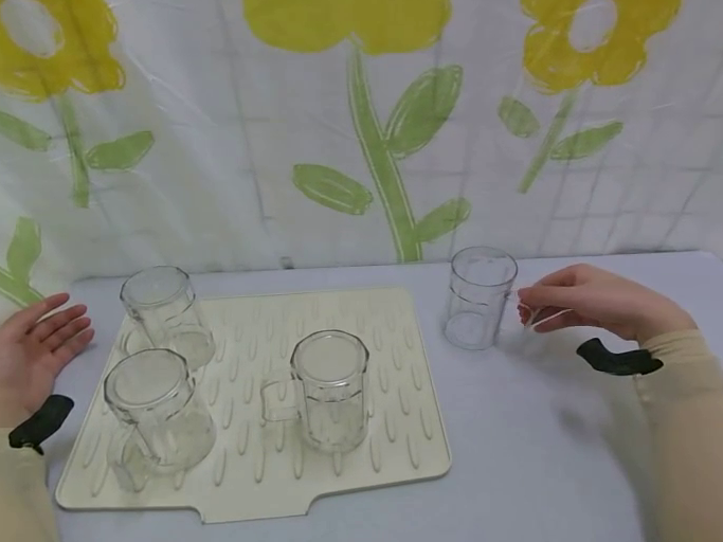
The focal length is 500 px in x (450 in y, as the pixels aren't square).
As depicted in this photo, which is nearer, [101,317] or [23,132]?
[23,132]

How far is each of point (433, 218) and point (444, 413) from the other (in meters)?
0.296

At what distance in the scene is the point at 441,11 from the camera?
0.518m

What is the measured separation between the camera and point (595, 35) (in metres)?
0.548

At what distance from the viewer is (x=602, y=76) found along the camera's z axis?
0.582m

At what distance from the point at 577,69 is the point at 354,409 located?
1.630 feet

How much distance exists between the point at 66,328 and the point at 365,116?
481 millimetres

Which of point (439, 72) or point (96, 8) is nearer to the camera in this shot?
point (96, 8)

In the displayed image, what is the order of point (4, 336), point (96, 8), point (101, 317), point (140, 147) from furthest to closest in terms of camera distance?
point (101, 317)
point (140, 147)
point (4, 336)
point (96, 8)

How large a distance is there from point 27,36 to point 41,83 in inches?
2.08

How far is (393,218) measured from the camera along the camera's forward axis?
71.9 cm

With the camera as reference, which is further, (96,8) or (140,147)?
(140,147)

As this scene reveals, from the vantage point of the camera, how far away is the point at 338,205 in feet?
2.263

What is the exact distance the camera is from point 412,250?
76.0 cm

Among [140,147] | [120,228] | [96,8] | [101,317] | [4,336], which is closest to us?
[96,8]

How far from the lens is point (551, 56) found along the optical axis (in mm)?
561

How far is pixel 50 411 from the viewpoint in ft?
1.663

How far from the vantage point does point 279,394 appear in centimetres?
59.2

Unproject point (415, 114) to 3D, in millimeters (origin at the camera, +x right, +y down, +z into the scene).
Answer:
(66, -211, 600)

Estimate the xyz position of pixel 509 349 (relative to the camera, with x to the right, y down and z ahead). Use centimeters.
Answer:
(18.7, 10.9, 63.5)

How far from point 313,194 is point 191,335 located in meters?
0.257

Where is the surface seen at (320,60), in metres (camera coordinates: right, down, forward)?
(-0.045, -0.259, 0.544)

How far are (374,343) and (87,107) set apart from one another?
45.8 centimetres
